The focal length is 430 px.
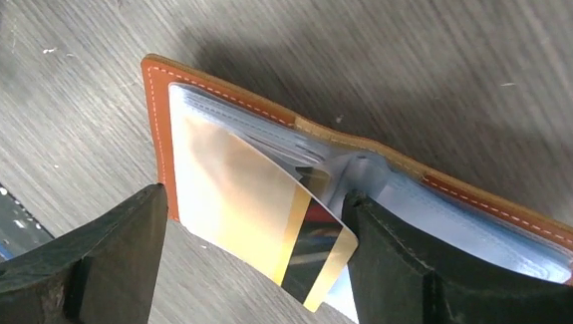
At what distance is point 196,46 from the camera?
0.529ft

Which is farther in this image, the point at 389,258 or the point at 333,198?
the point at 333,198

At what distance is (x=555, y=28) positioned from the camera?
0.409 feet

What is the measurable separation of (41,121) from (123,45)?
3.03 inches

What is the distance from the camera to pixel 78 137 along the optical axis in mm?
210

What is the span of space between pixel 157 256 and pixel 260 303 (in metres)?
0.117

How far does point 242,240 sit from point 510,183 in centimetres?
9.9

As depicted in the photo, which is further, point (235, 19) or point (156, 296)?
point (156, 296)

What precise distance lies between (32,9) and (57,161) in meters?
0.085

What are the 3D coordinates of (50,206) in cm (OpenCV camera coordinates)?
(-14.4, 2.7, 25.4)

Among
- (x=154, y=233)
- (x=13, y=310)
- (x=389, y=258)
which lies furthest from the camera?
(x=154, y=233)

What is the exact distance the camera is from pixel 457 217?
141 mm

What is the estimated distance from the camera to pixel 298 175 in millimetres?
140

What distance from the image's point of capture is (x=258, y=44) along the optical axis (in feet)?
0.503

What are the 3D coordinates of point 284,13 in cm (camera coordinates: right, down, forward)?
(-0.1, -5.0, 14.4)

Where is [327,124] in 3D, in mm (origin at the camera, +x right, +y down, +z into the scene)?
(15, -14, 164)

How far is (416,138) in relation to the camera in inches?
6.18

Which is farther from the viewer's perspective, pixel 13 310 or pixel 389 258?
pixel 389 258

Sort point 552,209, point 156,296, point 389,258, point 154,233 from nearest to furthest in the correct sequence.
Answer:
point 389,258 → point 154,233 → point 552,209 → point 156,296

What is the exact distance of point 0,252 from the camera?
30.0cm

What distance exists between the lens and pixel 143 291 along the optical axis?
4.78 inches

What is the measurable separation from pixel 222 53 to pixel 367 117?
0.192 ft

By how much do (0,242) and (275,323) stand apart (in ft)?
0.682
